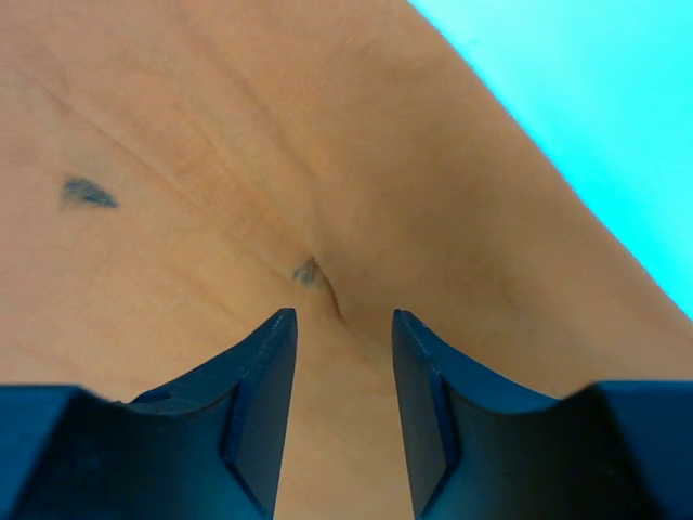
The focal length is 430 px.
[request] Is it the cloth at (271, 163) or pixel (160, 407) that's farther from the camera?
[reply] cloth at (271, 163)
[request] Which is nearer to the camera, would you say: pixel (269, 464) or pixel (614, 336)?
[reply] pixel (269, 464)
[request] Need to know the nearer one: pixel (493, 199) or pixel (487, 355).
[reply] pixel (493, 199)
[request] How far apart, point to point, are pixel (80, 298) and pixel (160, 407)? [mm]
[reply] 151
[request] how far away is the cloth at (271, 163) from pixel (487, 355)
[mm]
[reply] 126
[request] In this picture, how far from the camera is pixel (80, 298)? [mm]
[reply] 186
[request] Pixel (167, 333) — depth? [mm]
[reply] 192
